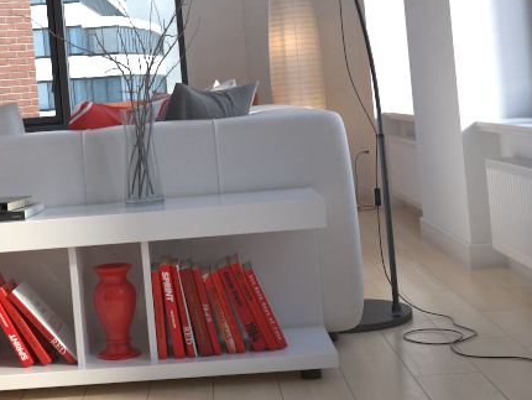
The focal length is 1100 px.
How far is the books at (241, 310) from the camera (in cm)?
315.3
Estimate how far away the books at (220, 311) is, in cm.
314.7
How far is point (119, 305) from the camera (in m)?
3.106
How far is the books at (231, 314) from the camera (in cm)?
314.8
